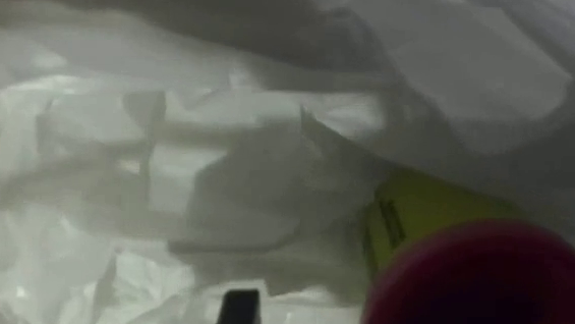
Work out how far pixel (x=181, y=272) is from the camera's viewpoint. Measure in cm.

18.5

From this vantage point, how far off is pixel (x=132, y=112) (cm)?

17.1

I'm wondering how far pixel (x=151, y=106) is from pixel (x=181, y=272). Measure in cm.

4.2

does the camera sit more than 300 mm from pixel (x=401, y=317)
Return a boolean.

False

